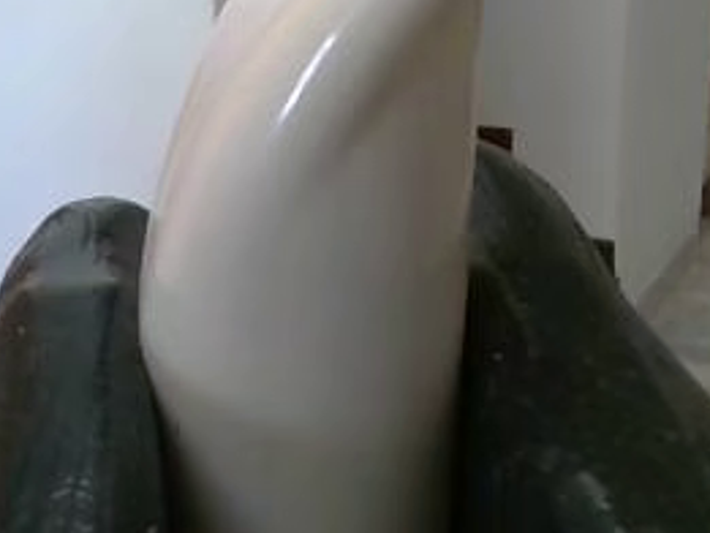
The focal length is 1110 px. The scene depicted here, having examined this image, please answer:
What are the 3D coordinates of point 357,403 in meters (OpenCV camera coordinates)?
(0.000, 0.008, 0.065)

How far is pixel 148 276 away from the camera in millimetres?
66

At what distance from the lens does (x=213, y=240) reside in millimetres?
61

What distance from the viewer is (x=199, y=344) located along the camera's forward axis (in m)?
0.064

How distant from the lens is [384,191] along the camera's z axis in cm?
6.0

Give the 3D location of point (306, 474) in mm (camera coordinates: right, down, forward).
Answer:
(-3, 12, 67)

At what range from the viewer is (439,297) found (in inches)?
2.60

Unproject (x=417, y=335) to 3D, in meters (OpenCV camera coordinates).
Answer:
(0.003, 0.004, 0.066)

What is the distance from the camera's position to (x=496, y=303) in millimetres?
70

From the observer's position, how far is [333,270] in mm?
61

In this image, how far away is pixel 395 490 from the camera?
6.9 centimetres

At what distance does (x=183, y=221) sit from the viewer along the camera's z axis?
0.063 m
